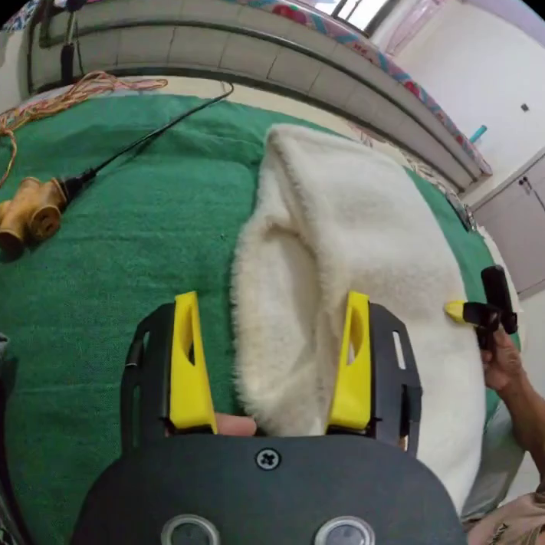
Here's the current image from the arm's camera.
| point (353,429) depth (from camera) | 2.2 inches |
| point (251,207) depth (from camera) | 8.5 inches |
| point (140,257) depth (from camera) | 6.0 inches |
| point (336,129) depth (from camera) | 18.8 inches |
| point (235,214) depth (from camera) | 8.1 inches |
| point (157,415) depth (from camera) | 2.2 inches |
